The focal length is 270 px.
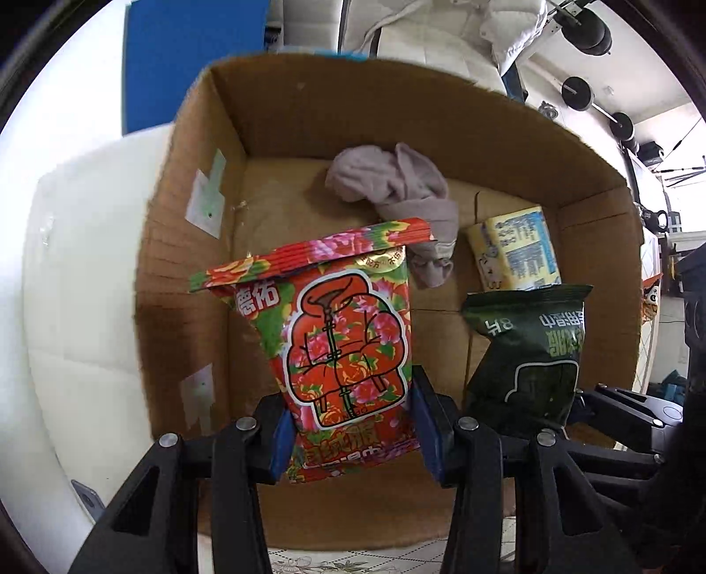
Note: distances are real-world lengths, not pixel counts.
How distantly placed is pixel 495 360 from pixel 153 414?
6.17 inches

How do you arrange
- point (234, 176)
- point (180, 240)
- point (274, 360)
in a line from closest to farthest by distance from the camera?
point (274, 360), point (180, 240), point (234, 176)

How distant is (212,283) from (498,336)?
0.110 metres

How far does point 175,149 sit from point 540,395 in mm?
200

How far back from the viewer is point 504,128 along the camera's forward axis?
128mm

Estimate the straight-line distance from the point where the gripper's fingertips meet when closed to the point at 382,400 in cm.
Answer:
3.5

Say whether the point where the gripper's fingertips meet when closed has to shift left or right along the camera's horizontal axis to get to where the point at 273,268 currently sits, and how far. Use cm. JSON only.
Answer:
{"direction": "left", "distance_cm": 2.4}

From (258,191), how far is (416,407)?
180 millimetres

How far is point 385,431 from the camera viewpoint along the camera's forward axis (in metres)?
0.101

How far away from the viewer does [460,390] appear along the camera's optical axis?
217mm

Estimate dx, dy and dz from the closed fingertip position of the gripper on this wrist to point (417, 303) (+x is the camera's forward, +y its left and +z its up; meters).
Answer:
(0.078, -0.050, 0.032)

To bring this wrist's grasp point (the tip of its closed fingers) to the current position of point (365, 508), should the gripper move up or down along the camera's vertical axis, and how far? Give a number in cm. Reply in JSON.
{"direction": "down", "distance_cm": 9.3}

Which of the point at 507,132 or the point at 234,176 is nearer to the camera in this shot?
the point at 507,132

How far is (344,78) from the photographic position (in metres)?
0.105

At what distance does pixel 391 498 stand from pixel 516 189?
0.892 feet

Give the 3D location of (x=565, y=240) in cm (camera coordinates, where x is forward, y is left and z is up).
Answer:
(21.9, -22.5, 6.3)

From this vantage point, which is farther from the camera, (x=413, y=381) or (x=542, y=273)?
(x=542, y=273)

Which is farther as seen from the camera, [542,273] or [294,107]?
[542,273]

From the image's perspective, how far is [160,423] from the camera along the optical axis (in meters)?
0.093

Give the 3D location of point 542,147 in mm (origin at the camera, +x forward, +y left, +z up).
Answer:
(134, -133, 108)

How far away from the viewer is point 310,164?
0.621ft

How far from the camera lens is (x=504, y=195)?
21.5 cm

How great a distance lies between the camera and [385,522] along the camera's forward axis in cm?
11.7

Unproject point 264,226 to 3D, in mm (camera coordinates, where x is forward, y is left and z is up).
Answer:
(188, 67, 54)

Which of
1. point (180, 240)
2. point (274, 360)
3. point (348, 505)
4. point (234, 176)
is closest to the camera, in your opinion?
point (274, 360)

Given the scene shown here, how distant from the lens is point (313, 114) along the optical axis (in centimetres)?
13.6
